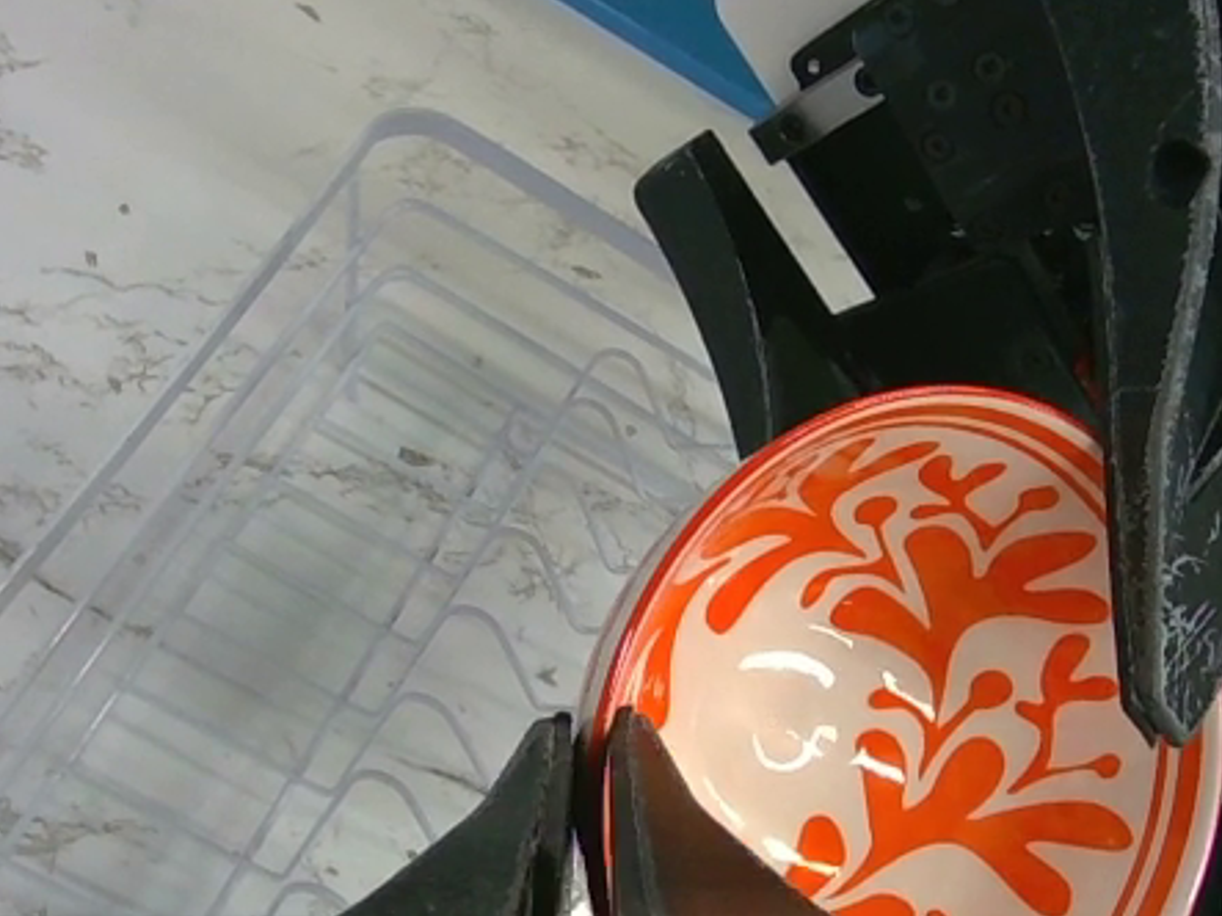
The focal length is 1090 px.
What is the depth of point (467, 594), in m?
0.414
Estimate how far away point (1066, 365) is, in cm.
21.3
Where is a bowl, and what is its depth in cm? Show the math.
Position in the image: (859, 644)
Edge pixels: (693, 514), (1214, 824)
Apparent span = √((1214 - 693)² + (824 - 514)²) = 606 px
Real span ≈ 9.9 cm
Distance from the camera = focal length · real span / apparent span = 1090 · 9.9 / 606 = 17.8 cm
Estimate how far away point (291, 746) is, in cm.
37.3
